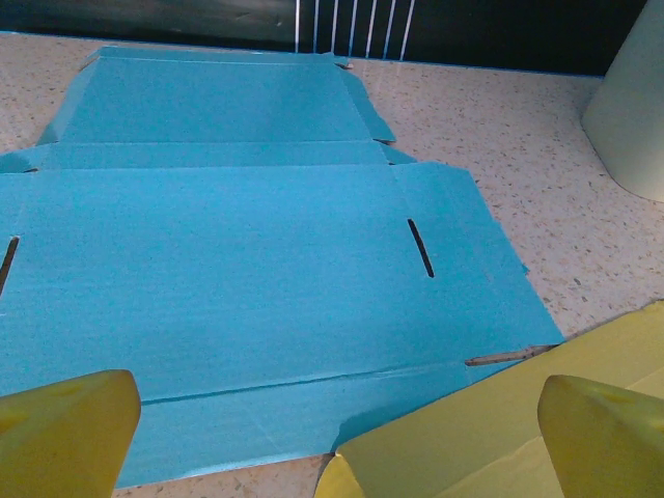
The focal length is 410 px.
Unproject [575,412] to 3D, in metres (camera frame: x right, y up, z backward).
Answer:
(0.049, -0.033, -0.080)

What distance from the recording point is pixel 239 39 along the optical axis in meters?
0.407

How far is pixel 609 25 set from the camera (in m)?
0.415

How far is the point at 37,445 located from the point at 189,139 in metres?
0.220

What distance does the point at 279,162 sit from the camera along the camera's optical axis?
249 millimetres

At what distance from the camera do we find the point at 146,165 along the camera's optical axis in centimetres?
23.4

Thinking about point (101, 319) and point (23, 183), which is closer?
point (101, 319)

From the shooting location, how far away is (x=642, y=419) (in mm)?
68

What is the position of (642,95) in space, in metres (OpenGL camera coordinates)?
(0.209, 0.102, -0.269)

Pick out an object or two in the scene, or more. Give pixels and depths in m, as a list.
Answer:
- flat yellow paper box blank [467, 441]: 0.158 m

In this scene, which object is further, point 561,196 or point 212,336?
point 561,196

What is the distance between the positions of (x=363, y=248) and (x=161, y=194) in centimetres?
11.4

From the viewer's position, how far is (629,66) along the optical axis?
280 mm

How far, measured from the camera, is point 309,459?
0.152 metres

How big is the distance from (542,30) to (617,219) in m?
0.258

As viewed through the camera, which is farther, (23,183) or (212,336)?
(23,183)

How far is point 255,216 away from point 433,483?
14.7 centimetres

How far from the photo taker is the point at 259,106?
29.1 cm
